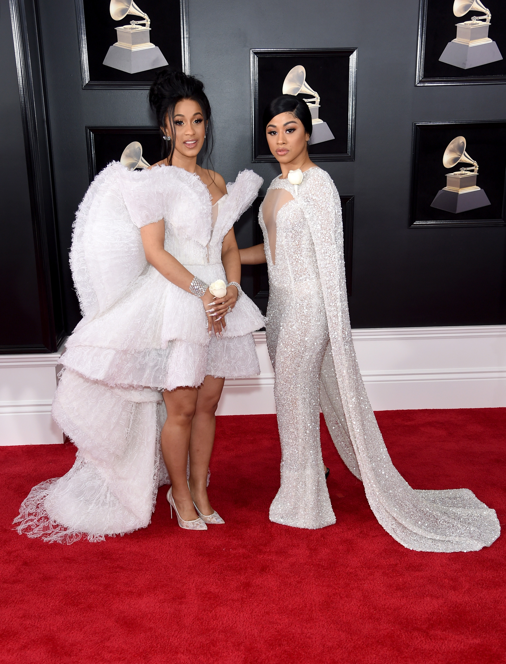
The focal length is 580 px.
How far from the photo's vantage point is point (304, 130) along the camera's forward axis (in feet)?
7.47

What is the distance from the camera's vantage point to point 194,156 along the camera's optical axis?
228 cm

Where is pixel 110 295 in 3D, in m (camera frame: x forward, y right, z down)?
(2.25, -0.55, -0.14)

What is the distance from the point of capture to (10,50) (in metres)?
2.86

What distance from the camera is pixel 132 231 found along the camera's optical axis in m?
2.22

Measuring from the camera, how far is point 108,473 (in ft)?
8.11

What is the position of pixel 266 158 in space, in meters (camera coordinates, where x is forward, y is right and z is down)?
(3.31, 0.07, -0.99)

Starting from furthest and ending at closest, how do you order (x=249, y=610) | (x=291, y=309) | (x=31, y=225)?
(x=31, y=225) > (x=291, y=309) > (x=249, y=610)

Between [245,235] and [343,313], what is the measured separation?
1.30 m

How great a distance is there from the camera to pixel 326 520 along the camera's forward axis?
97.1 inches

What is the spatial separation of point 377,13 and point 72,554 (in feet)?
10.2

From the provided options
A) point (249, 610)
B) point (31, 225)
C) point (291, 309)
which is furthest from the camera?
point (31, 225)

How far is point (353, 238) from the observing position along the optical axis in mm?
3469

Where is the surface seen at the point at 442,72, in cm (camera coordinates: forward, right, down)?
(327, 107, -146)

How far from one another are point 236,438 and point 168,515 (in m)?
0.84

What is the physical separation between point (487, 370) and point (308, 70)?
2107 millimetres

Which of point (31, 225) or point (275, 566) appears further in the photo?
point (31, 225)

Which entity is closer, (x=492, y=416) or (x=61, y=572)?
(x=61, y=572)

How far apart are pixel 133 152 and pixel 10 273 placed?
3.09ft

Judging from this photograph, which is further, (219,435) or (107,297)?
(219,435)

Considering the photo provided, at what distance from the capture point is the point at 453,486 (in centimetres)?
279

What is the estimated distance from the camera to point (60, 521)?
98.1 inches

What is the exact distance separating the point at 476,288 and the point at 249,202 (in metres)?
1.85
